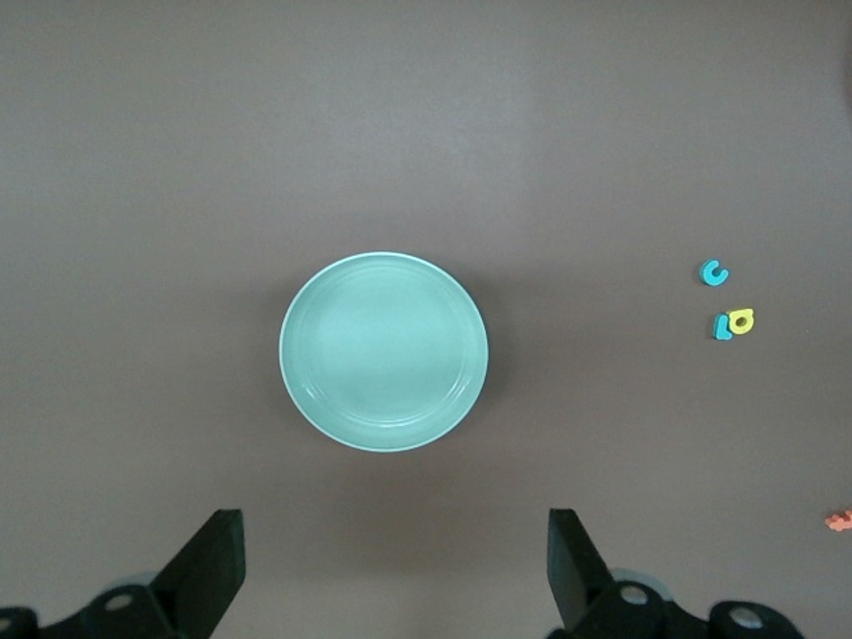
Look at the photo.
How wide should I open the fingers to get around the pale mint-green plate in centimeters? From the image, the width of the pale mint-green plate is estimated at 19.7 centimeters.
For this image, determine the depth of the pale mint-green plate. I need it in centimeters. The pale mint-green plate appears at a camera distance of 51.0 centimeters.
